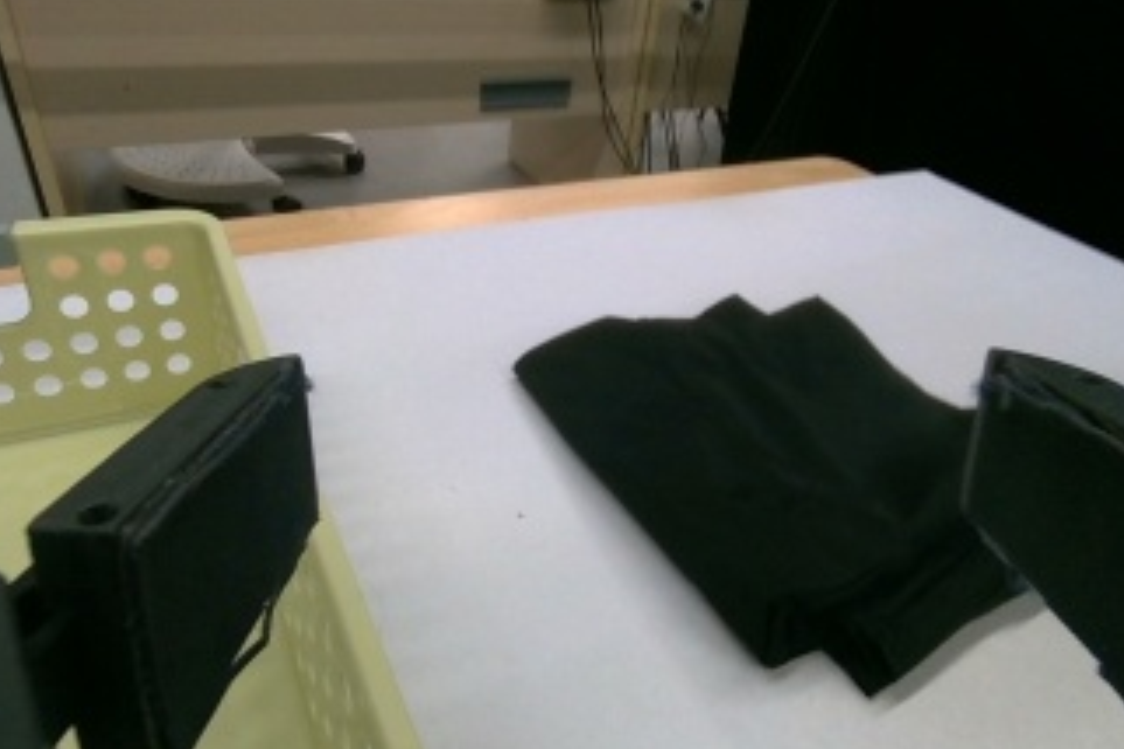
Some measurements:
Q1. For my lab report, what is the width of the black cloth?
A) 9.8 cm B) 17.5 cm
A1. B)

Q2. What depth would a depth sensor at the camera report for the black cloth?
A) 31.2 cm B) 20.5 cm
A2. A)

